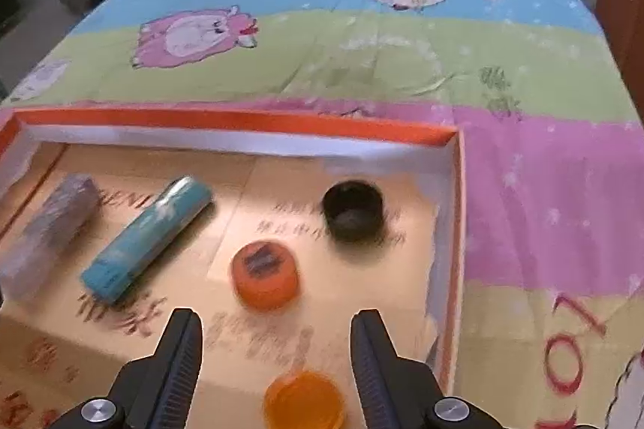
If this photo were mirrored left to right, would the part of the striped cartoon-sheep cloth near (552, 154) end up on the right half? Answer in JSON. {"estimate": "no"}
If one person said the grey patterned lighter near (56, 232) is left of the dark insert and another said the dark insert is left of the grey patterned lighter near (56, 232), which claim would be right, the second claim or the first claim? Answer in JSON. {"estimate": "the first claim"}
With the camera looking straight north, which compass direction, west or east, leads from the dark insert toward the grey patterned lighter near (56, 232)? Answer in JSON. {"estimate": "west"}
To slide the teal lighter near (150, 236) to the nearest side edge of the photo, which way should it move, left or right? Answer in JSON. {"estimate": "left"}
